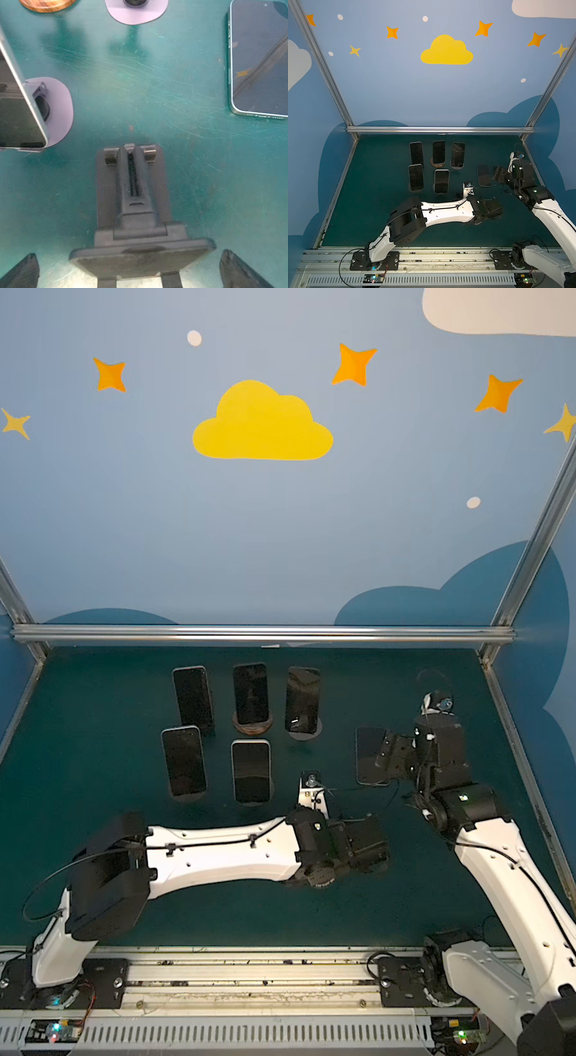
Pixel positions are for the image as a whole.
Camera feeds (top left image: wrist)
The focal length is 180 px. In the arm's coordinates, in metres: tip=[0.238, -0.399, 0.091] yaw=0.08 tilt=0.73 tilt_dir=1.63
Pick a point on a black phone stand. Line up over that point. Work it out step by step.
Black phone stand: at (133, 202)
Spot straight below the gripper: (125, 262)
Error right in the picture ≈ 0.005 m
Error up in the picture ≈ 0.029 m
Picture right, in the arm's axes = (cos(yaw), sin(yaw)) = (cos(0.08), sin(0.08)) = (0.997, 0.080)
Picture up, in the arm's axes = (-sin(yaw), cos(yaw)) = (-0.080, 0.997)
Move = error right × picture right + error up × picture up = 0.005 × (0.997, 0.080) + 0.029 × (-0.080, 0.997) = (0.003, 0.029) m
Goal = tip + move = (0.238, -0.399) + (0.003, 0.029) = (0.241, -0.370) m
Distance to move = √(0.003² + 0.029²) = 0.029 m
Lined up before moving (within 0.02 m)? 0.029 ≥ 0.02, so no
